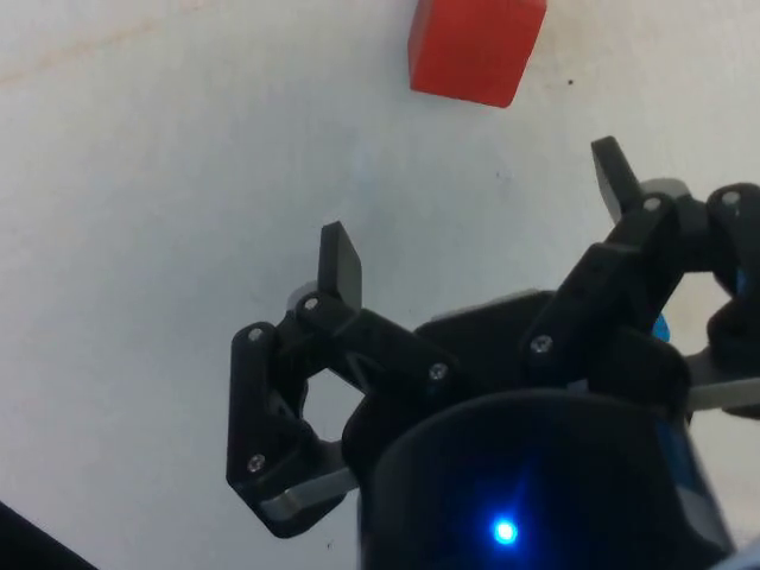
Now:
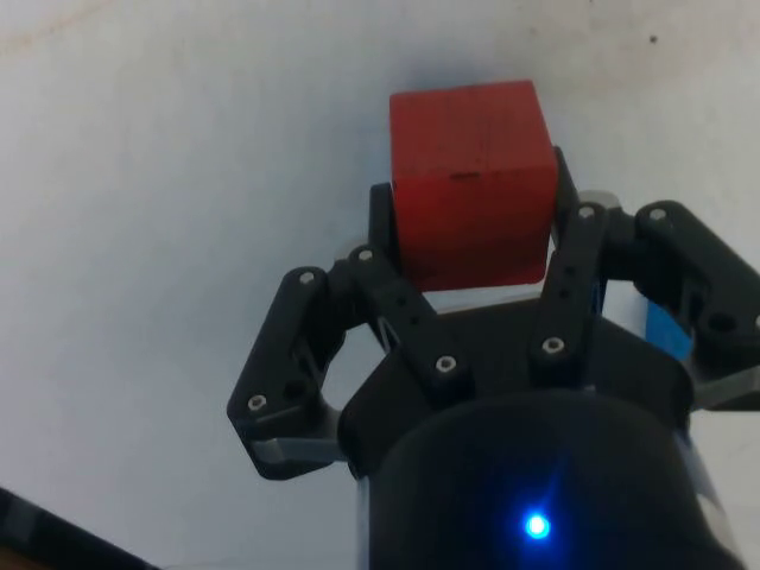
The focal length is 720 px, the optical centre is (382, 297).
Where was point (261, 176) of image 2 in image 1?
[261, 177]
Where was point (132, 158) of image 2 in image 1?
[156, 156]
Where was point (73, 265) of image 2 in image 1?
[87, 251]
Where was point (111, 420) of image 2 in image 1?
[92, 409]
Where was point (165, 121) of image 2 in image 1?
[189, 126]
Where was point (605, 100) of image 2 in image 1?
[534, 129]
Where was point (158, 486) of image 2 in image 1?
[125, 481]
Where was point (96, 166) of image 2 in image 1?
[124, 162]
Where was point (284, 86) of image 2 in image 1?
[289, 103]
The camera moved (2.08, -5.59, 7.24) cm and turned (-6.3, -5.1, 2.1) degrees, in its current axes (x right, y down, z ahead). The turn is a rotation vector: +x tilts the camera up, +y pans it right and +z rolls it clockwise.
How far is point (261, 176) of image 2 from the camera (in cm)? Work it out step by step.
Match in image 1: (261, 177)
Lens distortion: small
With the camera's turn undone = (261, 177) rotated by (6.3, 5.1, -2.1) degrees = (318, 99)
Shift in y = 99 - 176 = -77 px
Pixels from centre = 99 - 297 = -198 px
Depth = (focal length × move down - pixels from centre × move ahead) / shift = (720 × (-5.59) - (-198) × 7.24) / (-77) = (-4024.8 - (-1433.52)) / (-77) = -2591.28 / (-77) = 33.7 cm
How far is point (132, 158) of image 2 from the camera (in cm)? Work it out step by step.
Match in image 1: (156, 156)
Lens distortion: small
With the camera's turn undone = (156, 156) rotated by (6.3, 5.1, -2.1) degrees = (213, 83)
Shift in x = 213 - 132 = 81 px
Pixels from centre = 213 - 382 = -169 px
Depth = (focal length × move right - pixels from centre × move ahead) / shift = (720 × 2.08 - (-169) × 7.24) / 81 = (1497.6 - (-1223.56)) / 81 = 2721.16 / 81 = 33.6 cm
